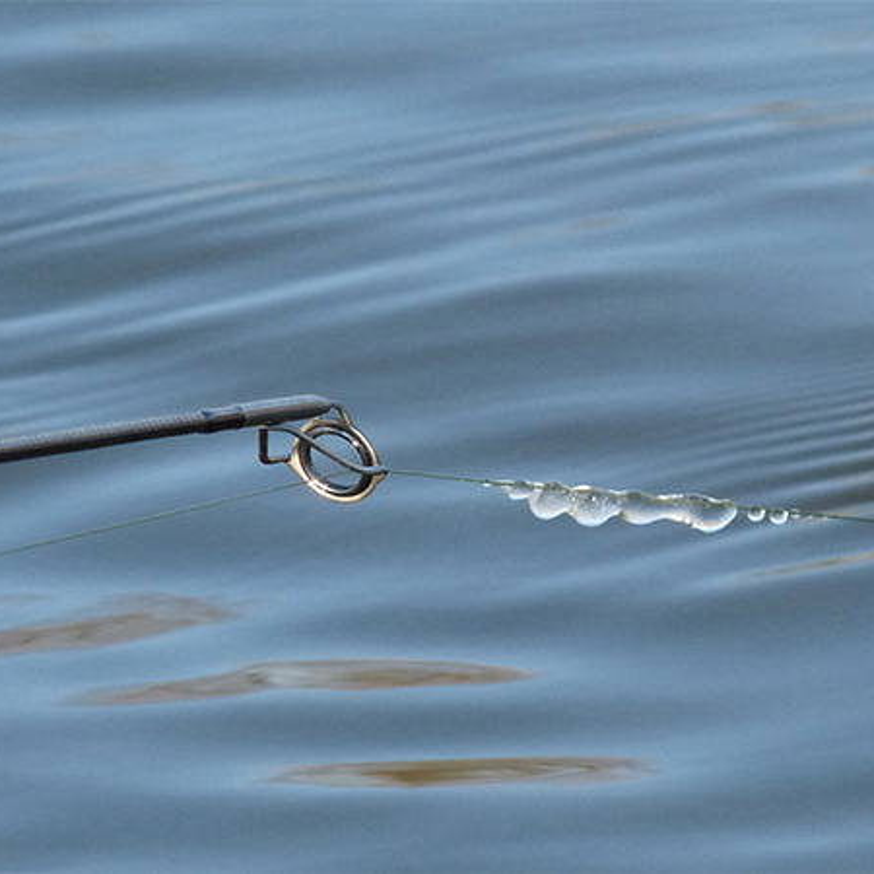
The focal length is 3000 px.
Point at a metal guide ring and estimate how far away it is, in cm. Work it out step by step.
Position in the image: (315, 445)
Endpoints: (259, 432), (383, 478)
Span in pixels = sqrt((383 - 259)^2 + (478 - 432)^2) = 132 px
Real span ≈ 1.0 cm
Depth = focal length * real span / span in pixels = 3000 * 1.0 / 132 = 22.7 cm
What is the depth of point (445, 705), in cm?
25.2
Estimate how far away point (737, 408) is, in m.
0.302
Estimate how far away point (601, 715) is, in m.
0.250
